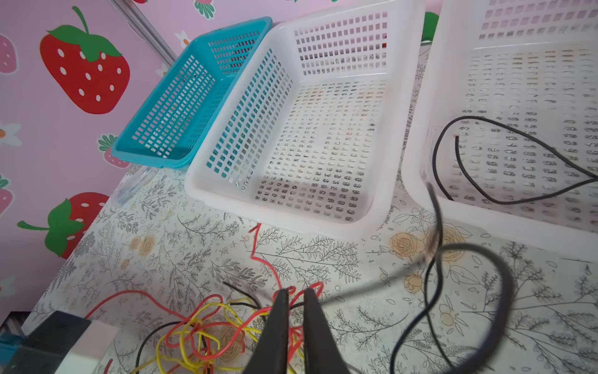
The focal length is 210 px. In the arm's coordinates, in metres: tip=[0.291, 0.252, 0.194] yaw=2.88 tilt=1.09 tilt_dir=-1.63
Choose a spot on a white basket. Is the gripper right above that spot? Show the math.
White basket: pixel (296, 162)
Spot straight below the gripper: (351, 319)
Offset right in the image: about -0.058 m
Offset up in the image: about 0.215 m
Image right, in the arm's axes = (cos(yaw), sin(yaw)) = (cos(2.88), sin(2.88)) = (-0.966, 0.259)
Image up, in the arm's axes = (-sin(yaw), cos(yaw)) = (-0.259, -0.966)
Move = offset right * image right + offset up * image up = -0.058 * (-0.966, 0.259) + 0.215 * (-0.259, -0.966) = (0.000, -0.223) m
Target = tip + move = (0.291, 0.252) + (0.000, -0.223) = (0.291, 0.029) m
Distance to move = sqrt(0.000^2 + (-0.223)^2) = 0.223 m
Lined up (within 0.02 m)? 0.223 >= 0.02, so no
